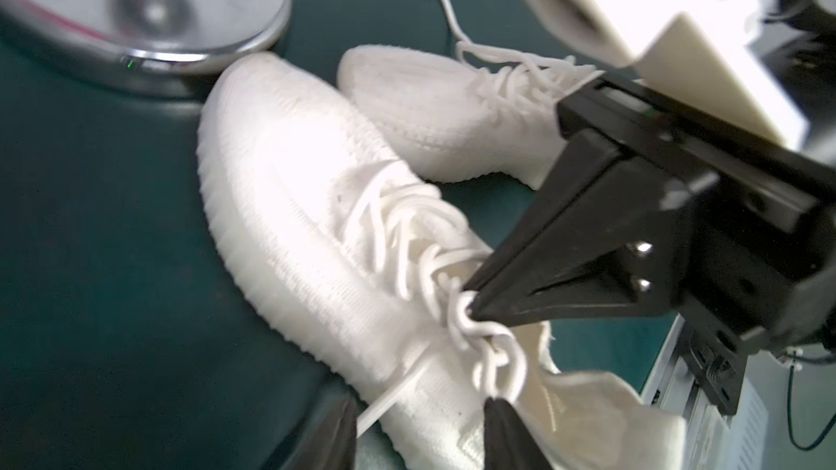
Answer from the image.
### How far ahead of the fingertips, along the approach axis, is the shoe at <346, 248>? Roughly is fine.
7 cm

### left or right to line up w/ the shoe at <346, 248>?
Left

